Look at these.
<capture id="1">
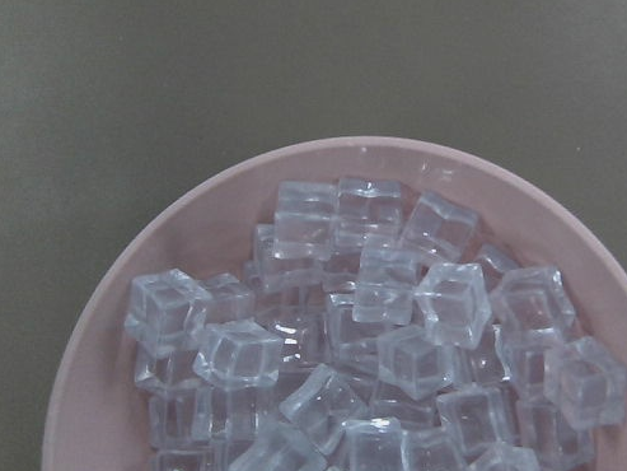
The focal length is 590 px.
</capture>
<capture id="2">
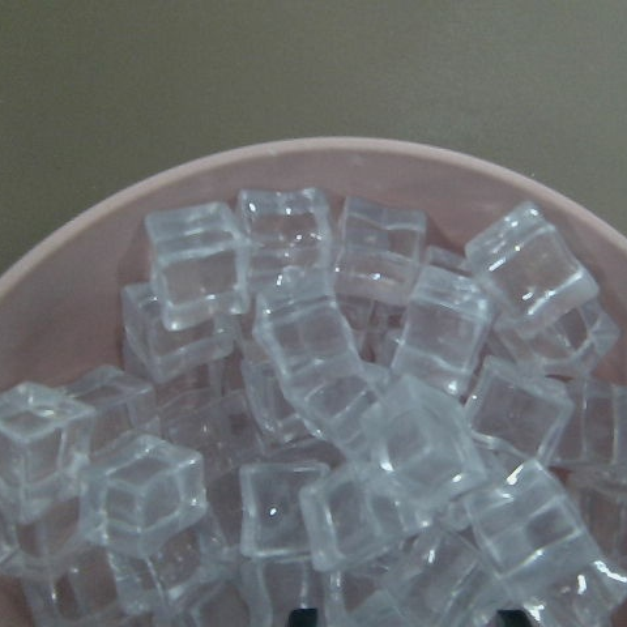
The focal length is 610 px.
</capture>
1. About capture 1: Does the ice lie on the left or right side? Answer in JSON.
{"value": "right"}
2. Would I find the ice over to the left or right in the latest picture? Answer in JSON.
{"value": "left"}
